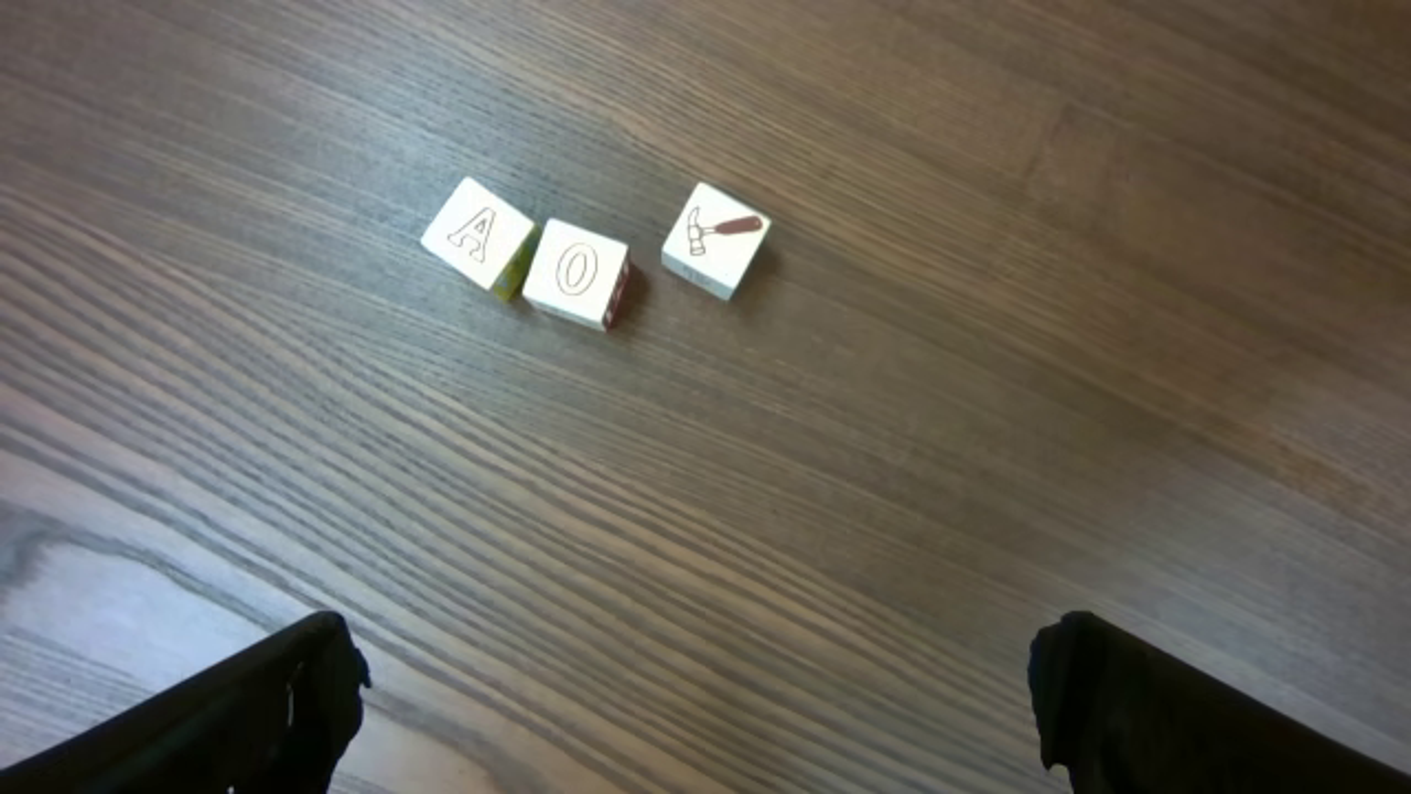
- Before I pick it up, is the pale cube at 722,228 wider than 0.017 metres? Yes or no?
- Yes
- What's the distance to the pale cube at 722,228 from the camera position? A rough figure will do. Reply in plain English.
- The pale cube at 722,228 has a depth from the camera of 10 inches.
